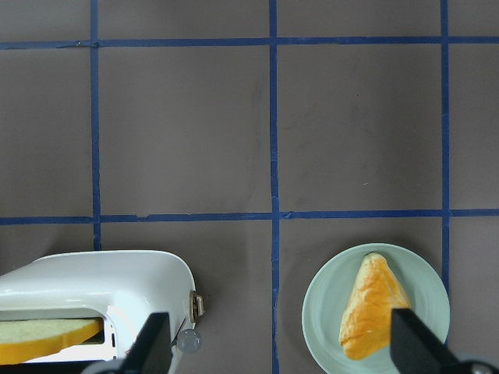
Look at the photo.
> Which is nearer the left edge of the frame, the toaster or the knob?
The toaster.
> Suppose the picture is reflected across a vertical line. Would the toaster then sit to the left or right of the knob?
Right.
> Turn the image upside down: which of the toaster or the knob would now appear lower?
The toaster.
